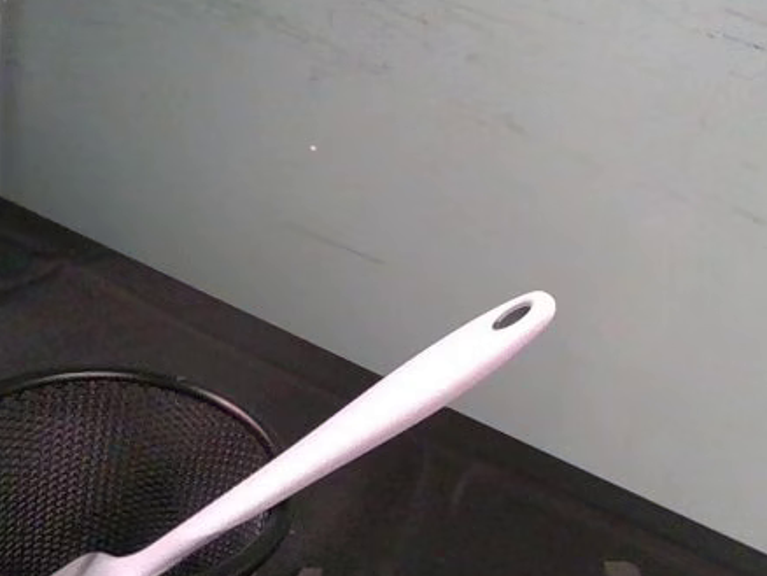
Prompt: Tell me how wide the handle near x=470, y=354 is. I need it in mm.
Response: roughly 12 mm

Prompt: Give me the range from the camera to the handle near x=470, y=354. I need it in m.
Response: Its depth is about 0.162 m.

